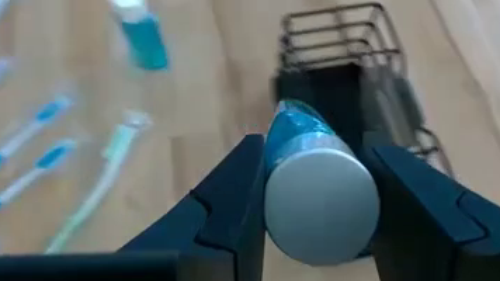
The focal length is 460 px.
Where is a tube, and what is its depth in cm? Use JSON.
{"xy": [311, 183], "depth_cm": 8.3}
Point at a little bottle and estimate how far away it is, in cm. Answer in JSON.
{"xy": [138, 27], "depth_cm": 34.7}
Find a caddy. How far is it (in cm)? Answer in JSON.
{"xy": [357, 85], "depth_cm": 38.2}
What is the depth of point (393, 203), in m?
0.08
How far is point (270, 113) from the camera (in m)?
0.39
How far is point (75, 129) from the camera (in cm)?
37.1
